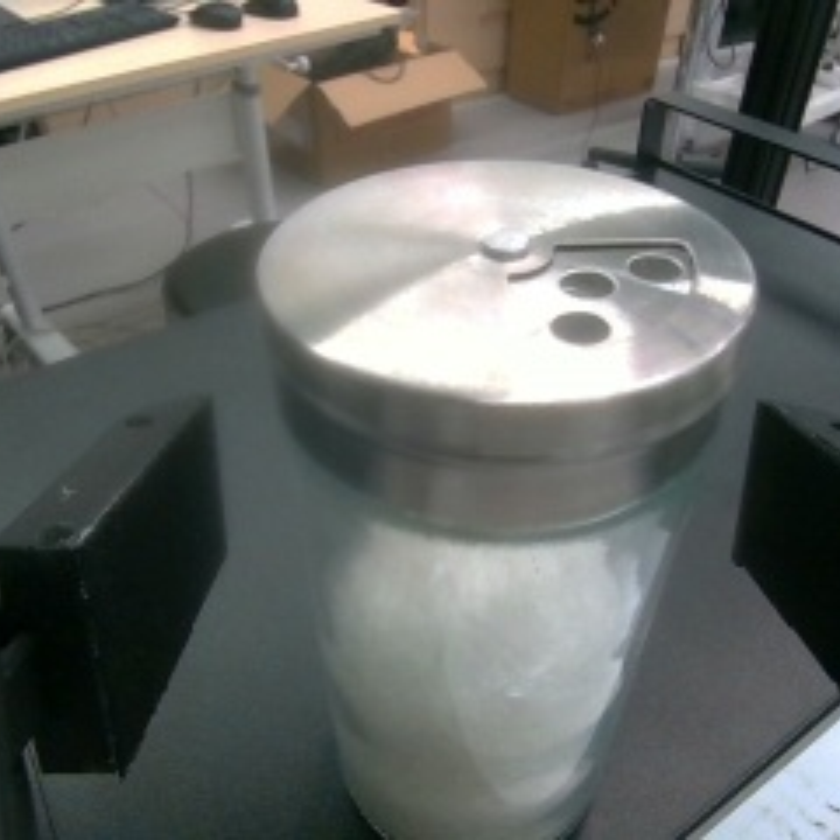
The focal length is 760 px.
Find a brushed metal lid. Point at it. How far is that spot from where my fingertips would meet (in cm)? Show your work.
Where the fingertips would meet: at (471, 471), depth ≈ 11.4 cm
Brushed metal lid: at (512, 302), depth ≈ 6.8 cm
Forward = object depth - fingertip depth = 6.8 - 11.4 = -4.6 cm
Right of the fingertips ≈ 0.0 cm
Down from the fingertips ≈ -1.8 cm
Distance = √(forward² + right² + down²) = √((-4.6)² + 0.0² + (-1.8)²) = 4.9 cm
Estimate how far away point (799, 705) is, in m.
0.144
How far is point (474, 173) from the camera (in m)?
0.089
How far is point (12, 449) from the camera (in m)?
0.202
